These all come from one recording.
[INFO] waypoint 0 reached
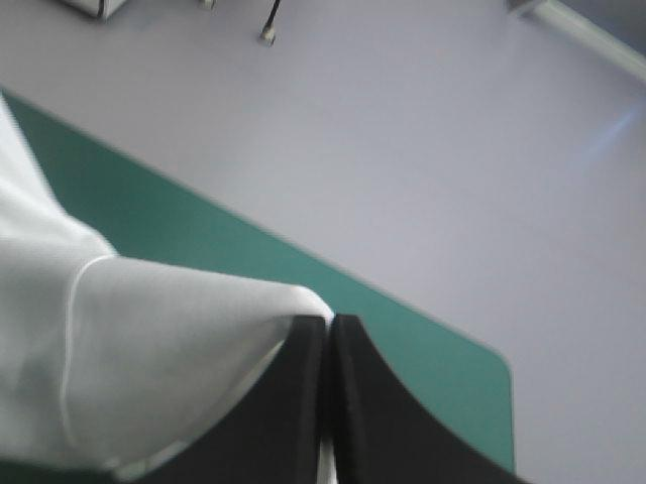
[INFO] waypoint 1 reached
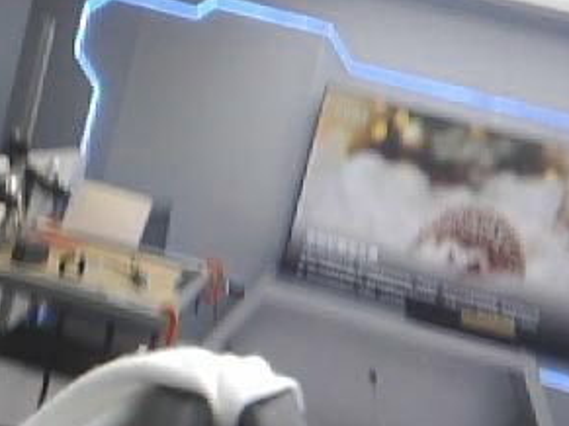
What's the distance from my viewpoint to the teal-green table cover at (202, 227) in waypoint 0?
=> approximately 0.70 metres
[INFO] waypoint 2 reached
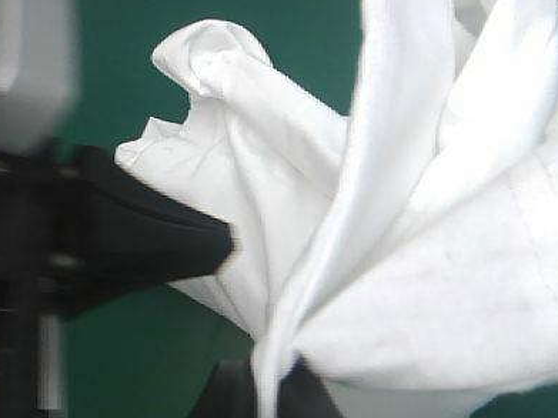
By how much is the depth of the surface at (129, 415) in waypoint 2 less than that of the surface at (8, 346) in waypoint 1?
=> 2.55 metres
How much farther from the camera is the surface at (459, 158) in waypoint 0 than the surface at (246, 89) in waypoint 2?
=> 2.11 metres
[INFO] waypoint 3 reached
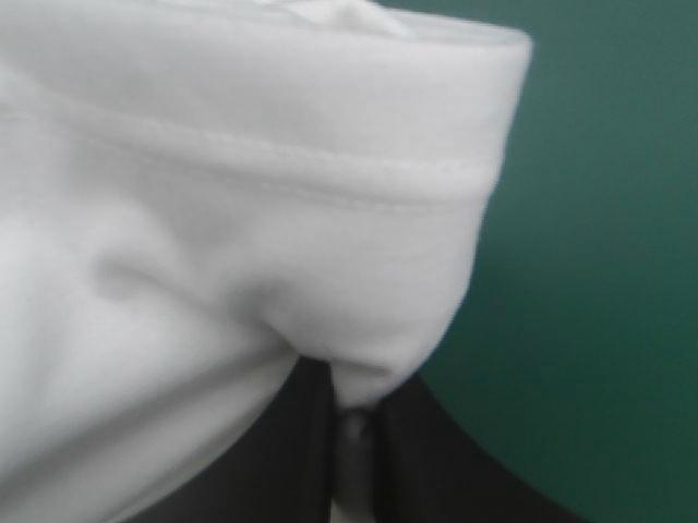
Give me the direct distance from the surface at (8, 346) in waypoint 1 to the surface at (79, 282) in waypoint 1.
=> approximately 0.47 metres
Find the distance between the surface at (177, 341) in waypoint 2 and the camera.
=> approximately 0.43 metres
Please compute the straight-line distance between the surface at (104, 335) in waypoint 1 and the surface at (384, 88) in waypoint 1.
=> approximately 3.24 metres
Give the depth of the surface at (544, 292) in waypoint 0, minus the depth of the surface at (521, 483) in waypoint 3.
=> 2.02 metres
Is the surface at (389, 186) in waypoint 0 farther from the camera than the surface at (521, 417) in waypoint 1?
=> nope
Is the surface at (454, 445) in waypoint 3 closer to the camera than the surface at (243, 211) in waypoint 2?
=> yep
